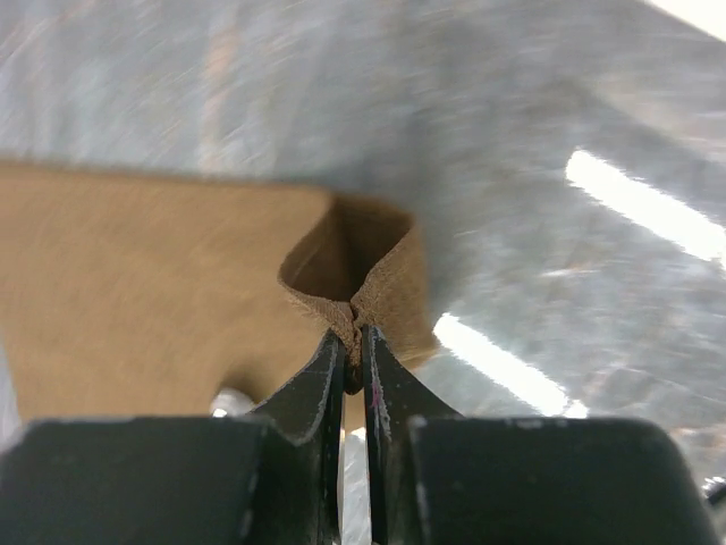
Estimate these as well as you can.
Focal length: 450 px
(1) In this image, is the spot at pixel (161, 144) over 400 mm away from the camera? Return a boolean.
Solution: False
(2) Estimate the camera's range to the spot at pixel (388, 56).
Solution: It's about 209 mm away.
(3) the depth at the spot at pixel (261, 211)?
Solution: I'd estimate 258 mm.
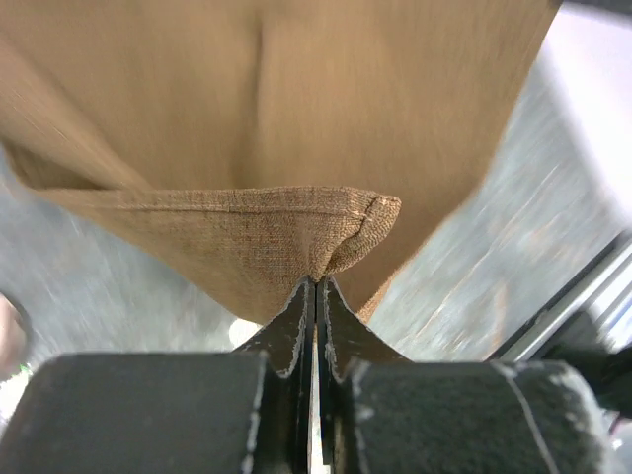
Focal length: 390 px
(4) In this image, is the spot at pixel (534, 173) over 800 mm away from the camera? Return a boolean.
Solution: False
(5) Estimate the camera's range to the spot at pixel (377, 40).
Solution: It's about 316 mm away.
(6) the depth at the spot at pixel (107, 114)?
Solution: I'd estimate 251 mm.
